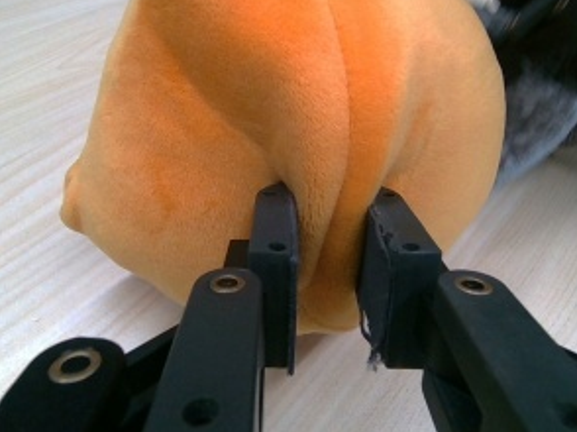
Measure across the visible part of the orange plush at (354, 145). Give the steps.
Actual size ≈ 11.2 cm
Edges: (101, 83), (493, 179)
Size in pixels = √((493 - 101)² + (179 - 83)²) = 404 px
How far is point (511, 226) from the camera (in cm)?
19.7
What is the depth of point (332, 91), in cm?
10.2
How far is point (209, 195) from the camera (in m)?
0.102
